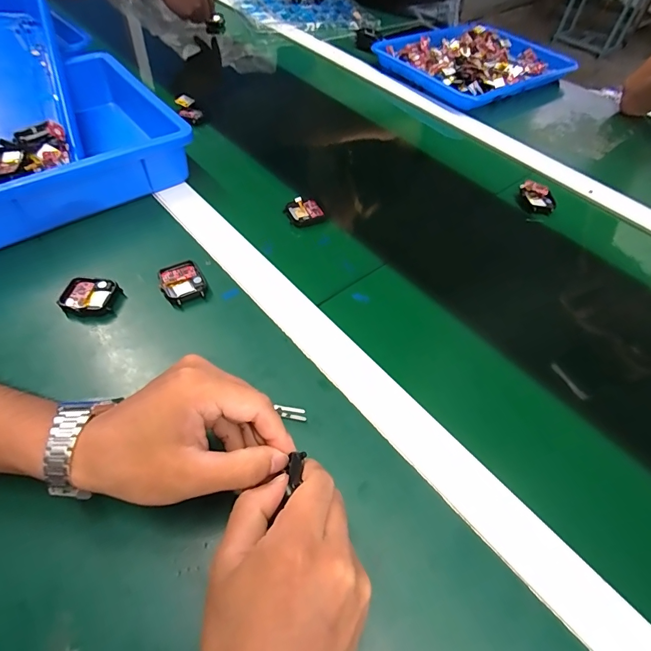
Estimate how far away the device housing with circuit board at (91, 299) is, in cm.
36.3
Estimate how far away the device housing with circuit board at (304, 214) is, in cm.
45.8
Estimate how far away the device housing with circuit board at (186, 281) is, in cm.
37.3
